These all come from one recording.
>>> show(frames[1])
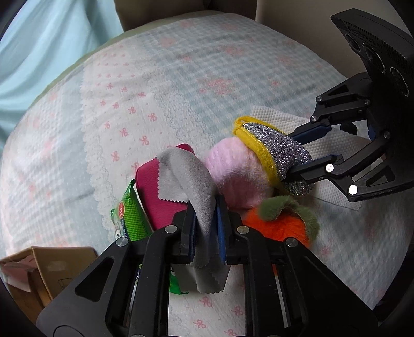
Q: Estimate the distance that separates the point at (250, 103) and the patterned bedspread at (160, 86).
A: 5.7in
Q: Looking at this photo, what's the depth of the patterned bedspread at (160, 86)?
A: 9.2in
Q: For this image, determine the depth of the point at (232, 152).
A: 4.8in
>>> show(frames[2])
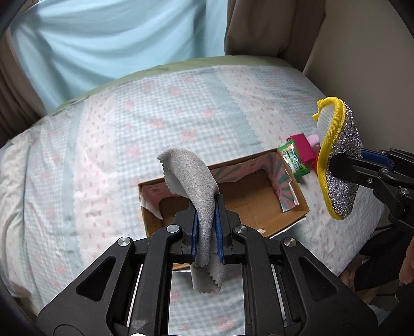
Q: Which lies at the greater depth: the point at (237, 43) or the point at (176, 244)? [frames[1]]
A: the point at (237, 43)
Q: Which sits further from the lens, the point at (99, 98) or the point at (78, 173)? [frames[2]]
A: the point at (99, 98)
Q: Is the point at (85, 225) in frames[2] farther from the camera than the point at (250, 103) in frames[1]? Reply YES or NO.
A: YES
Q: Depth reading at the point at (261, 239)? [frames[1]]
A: 2.6in
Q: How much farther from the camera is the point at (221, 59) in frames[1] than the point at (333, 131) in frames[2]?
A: 6.7in
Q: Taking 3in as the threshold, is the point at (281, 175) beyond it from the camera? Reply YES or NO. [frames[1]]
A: YES
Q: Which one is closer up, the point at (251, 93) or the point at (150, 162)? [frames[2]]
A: the point at (150, 162)
